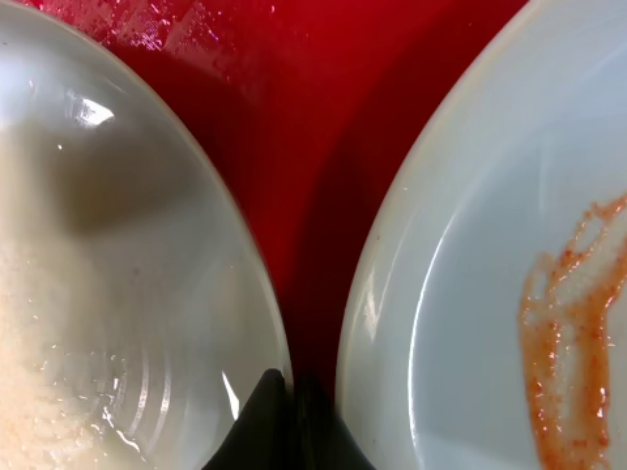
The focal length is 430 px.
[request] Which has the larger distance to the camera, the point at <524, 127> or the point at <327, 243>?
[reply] The point at <327, 243>.
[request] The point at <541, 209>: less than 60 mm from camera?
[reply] No.
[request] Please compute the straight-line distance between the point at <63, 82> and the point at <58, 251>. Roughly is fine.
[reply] 48 mm.
